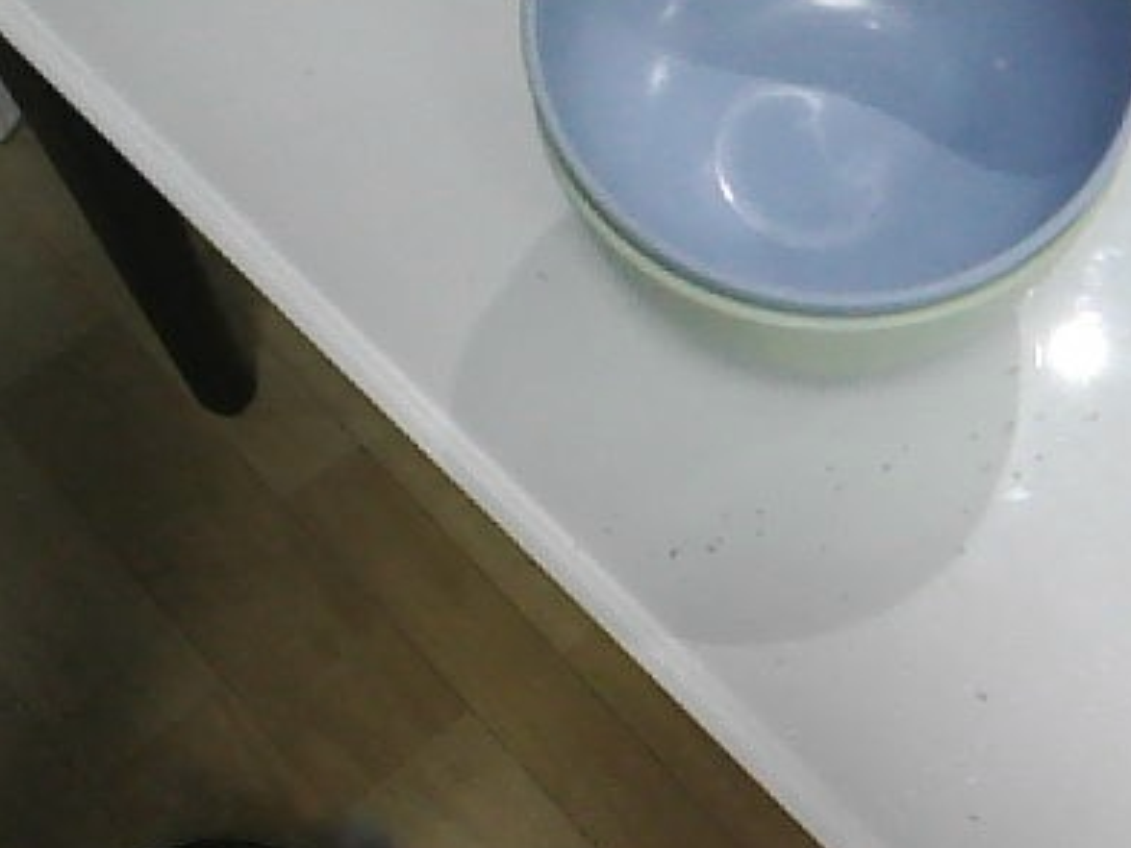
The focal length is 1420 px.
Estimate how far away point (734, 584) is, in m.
0.334
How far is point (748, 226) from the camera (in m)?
0.350
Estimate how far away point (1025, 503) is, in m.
0.343
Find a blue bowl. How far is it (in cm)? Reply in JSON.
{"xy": [815, 134], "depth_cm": 35.8}
